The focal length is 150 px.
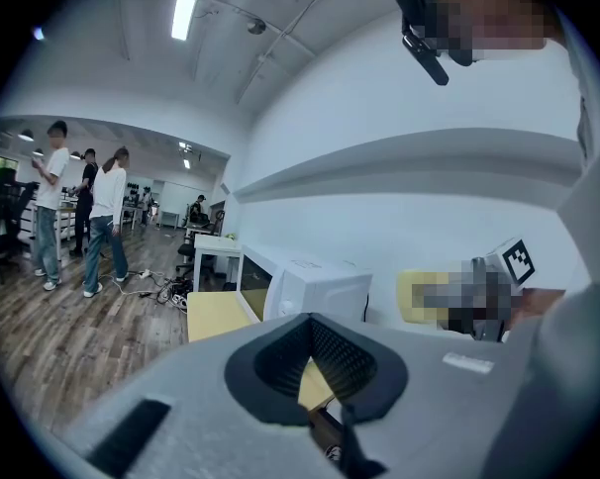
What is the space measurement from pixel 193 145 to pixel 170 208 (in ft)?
12.719

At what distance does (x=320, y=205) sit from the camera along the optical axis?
88.6 cm

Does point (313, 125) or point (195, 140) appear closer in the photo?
point (313, 125)

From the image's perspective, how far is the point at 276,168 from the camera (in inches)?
42.22

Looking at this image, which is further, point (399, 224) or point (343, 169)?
point (343, 169)

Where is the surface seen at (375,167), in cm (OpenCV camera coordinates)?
(35.8, -34.5, 62.5)

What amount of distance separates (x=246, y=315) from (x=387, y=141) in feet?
2.768

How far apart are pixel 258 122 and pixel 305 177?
1.897 meters

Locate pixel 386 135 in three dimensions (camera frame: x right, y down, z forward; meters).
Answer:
(0.312, -0.385, 0.433)

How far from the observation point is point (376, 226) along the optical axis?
59.8 centimetres

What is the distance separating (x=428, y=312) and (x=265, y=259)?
0.385 metres

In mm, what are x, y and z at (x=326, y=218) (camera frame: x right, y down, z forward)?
(149, -122, 835)

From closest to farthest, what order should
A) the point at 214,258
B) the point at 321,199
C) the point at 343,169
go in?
the point at 343,169
the point at 321,199
the point at 214,258

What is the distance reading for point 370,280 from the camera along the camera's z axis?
447 mm

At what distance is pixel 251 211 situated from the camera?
1.800 meters

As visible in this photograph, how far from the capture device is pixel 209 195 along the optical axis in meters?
5.207

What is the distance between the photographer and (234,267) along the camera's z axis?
2139mm

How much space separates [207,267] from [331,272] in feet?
9.130

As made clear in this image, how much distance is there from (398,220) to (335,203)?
0.357 meters

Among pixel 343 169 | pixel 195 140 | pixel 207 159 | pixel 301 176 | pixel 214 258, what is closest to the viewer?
pixel 343 169

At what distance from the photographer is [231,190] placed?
228.3cm

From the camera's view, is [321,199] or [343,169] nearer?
[343,169]

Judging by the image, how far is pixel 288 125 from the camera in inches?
43.39
